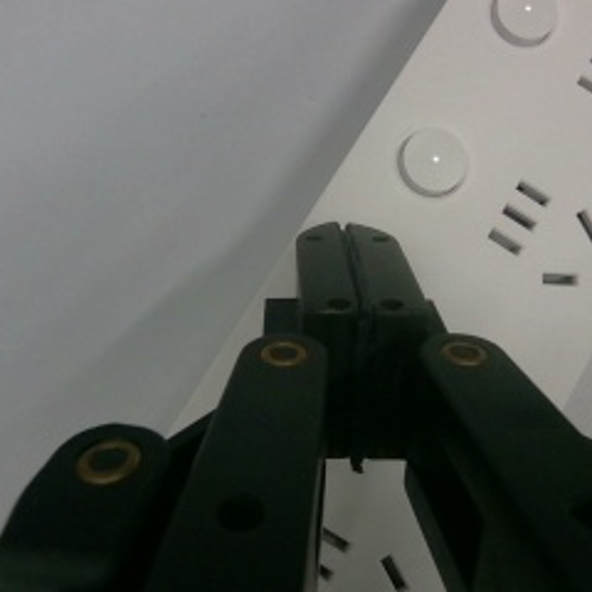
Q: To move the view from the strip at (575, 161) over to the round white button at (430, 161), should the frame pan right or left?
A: Left
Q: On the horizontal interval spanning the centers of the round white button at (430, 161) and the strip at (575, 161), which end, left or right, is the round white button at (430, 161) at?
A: Left
